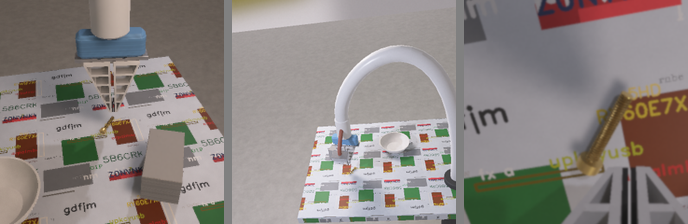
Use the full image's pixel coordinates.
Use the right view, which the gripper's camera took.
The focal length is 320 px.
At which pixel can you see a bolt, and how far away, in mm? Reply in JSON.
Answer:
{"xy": [592, 157], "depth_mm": 145}

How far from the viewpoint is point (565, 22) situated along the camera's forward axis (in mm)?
131

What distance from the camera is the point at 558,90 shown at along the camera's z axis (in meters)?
0.144

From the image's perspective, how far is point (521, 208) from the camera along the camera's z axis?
0.172 metres

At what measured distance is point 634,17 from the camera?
126mm

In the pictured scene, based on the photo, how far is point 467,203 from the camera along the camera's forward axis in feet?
0.574

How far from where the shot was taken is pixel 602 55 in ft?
0.441
